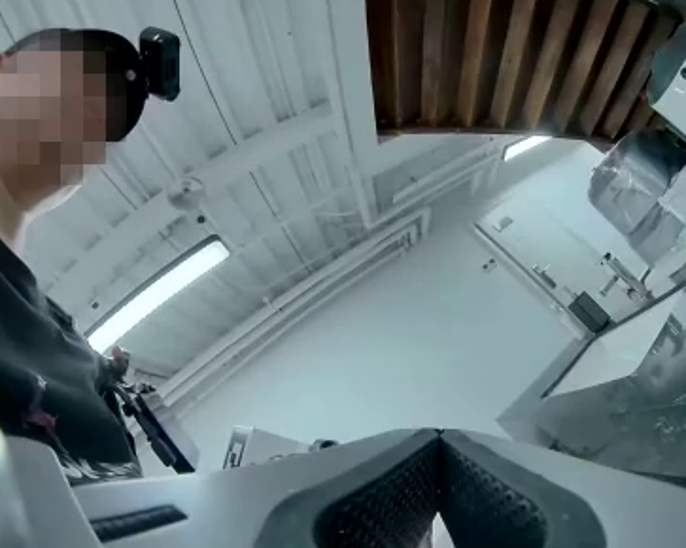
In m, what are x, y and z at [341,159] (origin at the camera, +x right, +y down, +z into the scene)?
(-0.043, -0.906, 2.242)

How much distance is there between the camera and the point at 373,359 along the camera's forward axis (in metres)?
2.685

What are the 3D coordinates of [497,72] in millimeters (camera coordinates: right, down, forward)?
(1000, -1488, 1588)

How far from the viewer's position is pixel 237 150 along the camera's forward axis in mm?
1763

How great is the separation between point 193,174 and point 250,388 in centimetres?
208.3

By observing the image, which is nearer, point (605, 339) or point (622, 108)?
point (605, 339)

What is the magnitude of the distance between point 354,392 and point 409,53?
9.028ft

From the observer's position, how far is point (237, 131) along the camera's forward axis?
1.708m

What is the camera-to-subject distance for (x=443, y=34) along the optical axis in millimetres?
1386

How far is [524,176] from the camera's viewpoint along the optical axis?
3.244 metres

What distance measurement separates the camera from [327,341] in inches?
114.13

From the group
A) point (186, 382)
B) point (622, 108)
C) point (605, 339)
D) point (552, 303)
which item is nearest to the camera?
point (605, 339)

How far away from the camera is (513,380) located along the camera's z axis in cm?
219.0

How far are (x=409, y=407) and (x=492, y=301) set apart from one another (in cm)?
135.8

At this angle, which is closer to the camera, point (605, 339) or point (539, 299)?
point (605, 339)

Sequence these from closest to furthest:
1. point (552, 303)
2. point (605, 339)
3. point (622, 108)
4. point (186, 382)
point (605, 339)
point (622, 108)
point (552, 303)
point (186, 382)

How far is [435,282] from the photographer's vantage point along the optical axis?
2.884 meters

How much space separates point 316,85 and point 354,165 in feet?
1.985

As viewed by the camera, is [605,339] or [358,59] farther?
[358,59]

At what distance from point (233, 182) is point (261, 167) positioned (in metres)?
0.216

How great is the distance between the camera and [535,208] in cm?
296.2

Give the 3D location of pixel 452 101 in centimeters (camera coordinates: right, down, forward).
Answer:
(73.5, -131.0, 182.5)

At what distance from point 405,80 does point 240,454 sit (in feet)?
7.029
